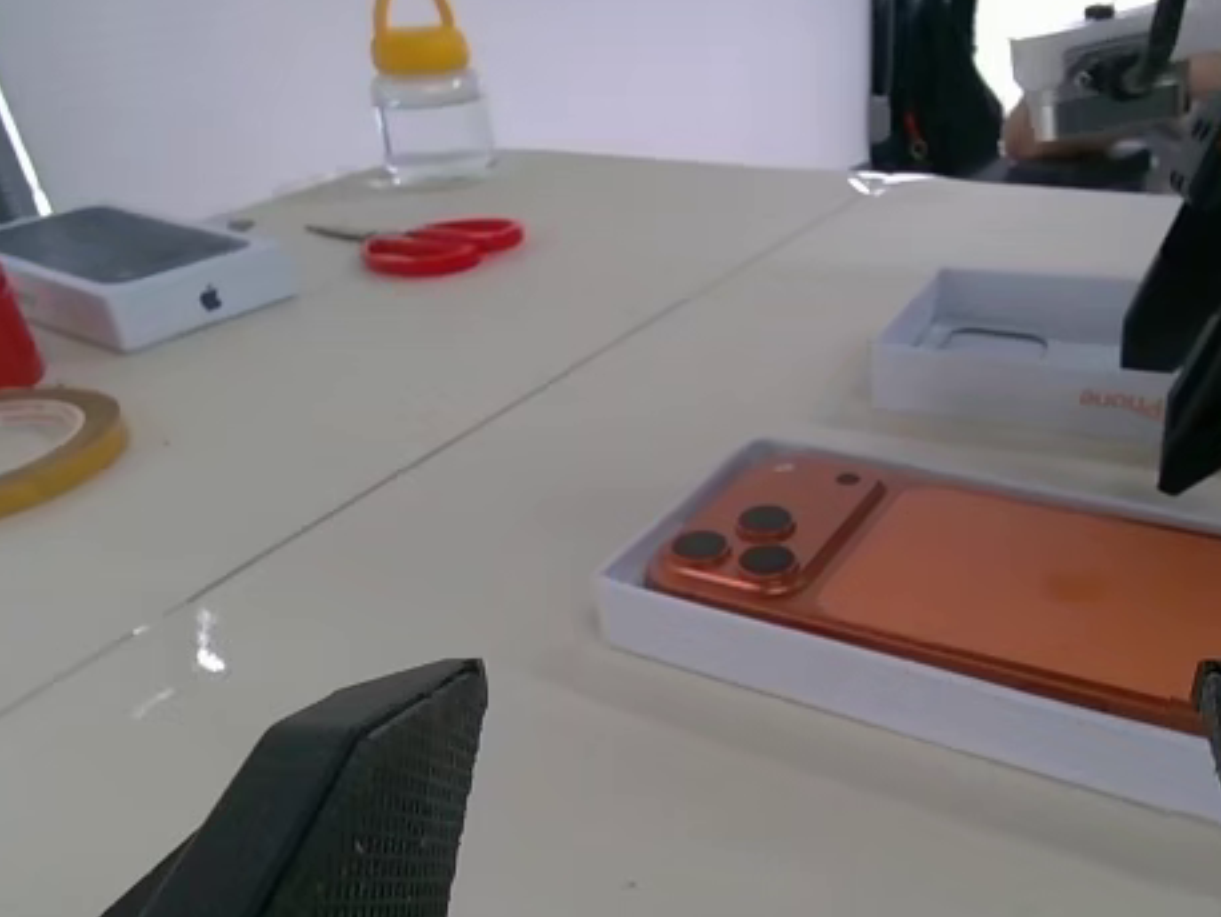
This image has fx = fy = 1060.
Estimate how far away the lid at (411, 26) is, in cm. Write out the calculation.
Actual size ≈ 5.2 cm
Edge pixels: (374, 26), (457, 26)
Apparent size = 457 - 374 = 83 px
Distance from the camera = focal length * actual size / apparent size = 1060 * 5.2 / 83 = 66.4 cm
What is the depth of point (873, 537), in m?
0.267
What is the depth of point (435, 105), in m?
0.694
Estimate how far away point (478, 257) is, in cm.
55.3
